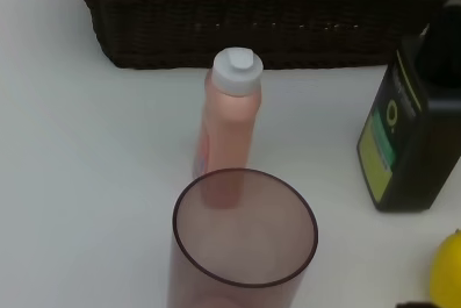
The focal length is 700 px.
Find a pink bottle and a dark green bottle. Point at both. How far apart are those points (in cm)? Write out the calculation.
Pink bottle: pixel (233, 78), depth ~ 39.1 cm
Dark green bottle: pixel (427, 109), depth ~ 38.4 cm
Difference across the image ~ 10.5 cm
Depth difference = 39.1 - 38.4 = 0.7 cm
Distance = sqrt(difference across the image**2 + depth difference**2) = sqrt(10.5**2 + 0.7**2) = 10.5 cm
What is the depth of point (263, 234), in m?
0.382
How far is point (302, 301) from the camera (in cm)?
43.3
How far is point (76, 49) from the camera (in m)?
0.578
